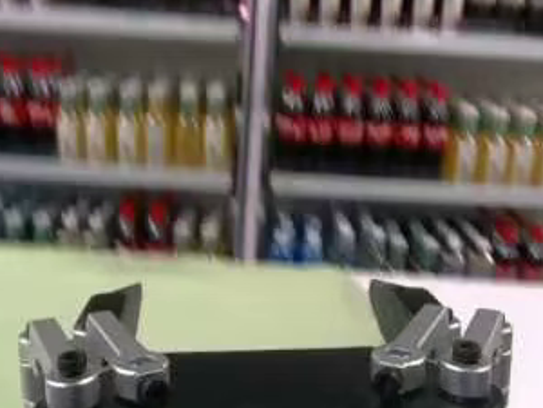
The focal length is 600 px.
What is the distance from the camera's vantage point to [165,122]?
0.976 meters

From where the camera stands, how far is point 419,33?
95.5 centimetres

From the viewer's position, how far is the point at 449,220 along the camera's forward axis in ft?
3.657

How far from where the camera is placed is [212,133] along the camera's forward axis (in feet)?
3.211
